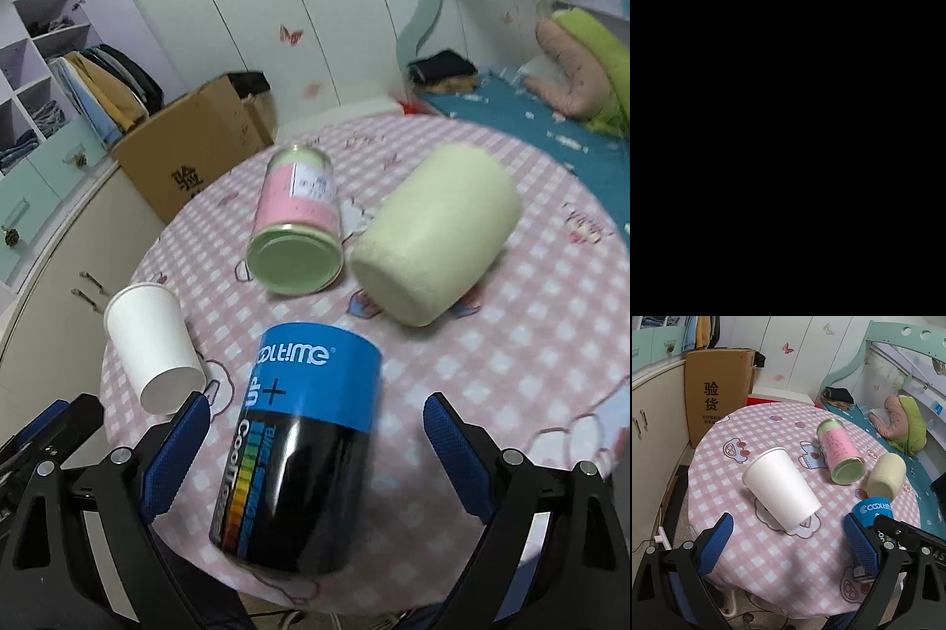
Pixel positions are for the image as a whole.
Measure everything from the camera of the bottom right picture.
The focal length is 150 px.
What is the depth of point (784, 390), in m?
1.49
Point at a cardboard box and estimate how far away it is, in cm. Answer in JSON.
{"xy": [718, 389], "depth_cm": 78.3}
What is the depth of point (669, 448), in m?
0.76
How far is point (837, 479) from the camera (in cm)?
25.1
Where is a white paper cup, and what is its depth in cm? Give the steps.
Location: (781, 486)
Endpoints: (757, 458), (809, 518)
Size in pixels = sqrt((809 - 757)^2 + (518 - 458)^2) = 79 px
True size ≈ 8.6 cm
Depth = focal length * true size / size in pixels = 150 * 8.6 / 79 = 16.3 cm
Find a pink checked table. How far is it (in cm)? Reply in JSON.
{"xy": [763, 554], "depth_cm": 15.5}
